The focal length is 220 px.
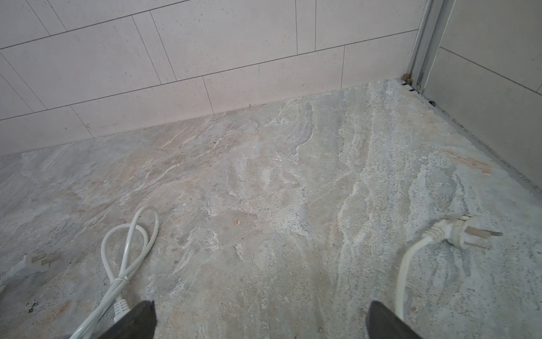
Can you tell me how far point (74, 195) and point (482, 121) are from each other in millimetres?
720

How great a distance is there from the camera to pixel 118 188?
1.200ft

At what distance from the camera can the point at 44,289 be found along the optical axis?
24.4 cm

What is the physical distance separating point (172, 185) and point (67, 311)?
0.644ft

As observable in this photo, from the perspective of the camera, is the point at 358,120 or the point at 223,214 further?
the point at 358,120

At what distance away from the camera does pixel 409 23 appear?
47.7 centimetres

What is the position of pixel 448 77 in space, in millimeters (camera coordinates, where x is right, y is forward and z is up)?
(337, 462, 161)

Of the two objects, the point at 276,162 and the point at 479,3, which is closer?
the point at 276,162

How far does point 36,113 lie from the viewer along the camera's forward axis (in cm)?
50.6

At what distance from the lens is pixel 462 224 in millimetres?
218

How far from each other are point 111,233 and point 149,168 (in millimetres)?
157

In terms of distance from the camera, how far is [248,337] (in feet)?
0.616

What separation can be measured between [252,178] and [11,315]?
340mm

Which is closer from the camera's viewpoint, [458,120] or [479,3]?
[479,3]

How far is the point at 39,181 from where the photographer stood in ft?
1.369

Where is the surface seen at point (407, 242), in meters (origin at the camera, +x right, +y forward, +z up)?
(0.145, 0.238, -0.074)

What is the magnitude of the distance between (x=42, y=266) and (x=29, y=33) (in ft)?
1.433

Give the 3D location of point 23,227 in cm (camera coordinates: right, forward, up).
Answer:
(-41.8, 32.7, -9.0)

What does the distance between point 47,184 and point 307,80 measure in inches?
23.12

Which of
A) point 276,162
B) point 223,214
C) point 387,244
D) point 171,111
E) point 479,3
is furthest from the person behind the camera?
point 171,111

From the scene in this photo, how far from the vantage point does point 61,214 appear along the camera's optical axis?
33.7 centimetres

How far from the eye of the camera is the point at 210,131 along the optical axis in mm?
461

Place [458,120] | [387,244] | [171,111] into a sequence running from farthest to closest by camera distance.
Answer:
[171,111], [458,120], [387,244]
